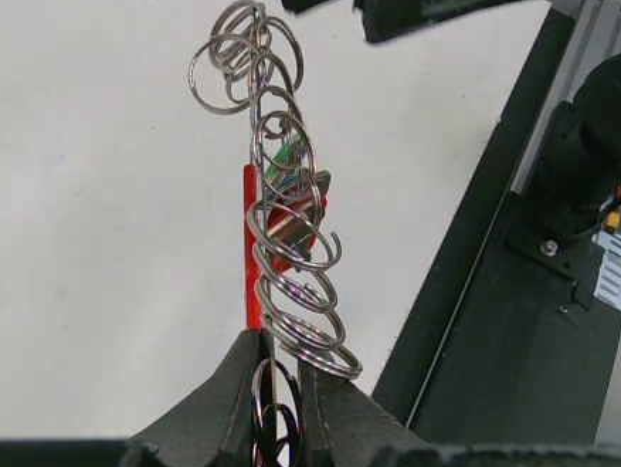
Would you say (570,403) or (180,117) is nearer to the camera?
(570,403)

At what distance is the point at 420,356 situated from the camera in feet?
1.381

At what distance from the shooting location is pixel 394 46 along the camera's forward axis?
1.900 feet

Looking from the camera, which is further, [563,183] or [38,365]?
[563,183]

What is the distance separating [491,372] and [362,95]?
0.275 m

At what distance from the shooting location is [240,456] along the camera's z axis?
6.6 cm

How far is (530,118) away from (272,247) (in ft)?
1.673

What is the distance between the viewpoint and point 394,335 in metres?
0.425

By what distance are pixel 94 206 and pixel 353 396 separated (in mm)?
368

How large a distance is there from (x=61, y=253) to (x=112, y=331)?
7.1cm

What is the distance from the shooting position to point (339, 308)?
42.3cm

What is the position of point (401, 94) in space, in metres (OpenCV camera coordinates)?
(0.087, -0.132, 0.549)

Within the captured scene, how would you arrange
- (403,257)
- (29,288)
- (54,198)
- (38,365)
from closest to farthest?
(38,365), (29,288), (54,198), (403,257)

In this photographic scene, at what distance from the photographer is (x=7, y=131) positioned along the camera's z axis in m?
0.431

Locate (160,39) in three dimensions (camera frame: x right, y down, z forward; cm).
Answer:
(-13.7, -17.6, 51.4)

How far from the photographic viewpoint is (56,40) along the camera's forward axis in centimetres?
48.6

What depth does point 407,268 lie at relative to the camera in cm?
45.6

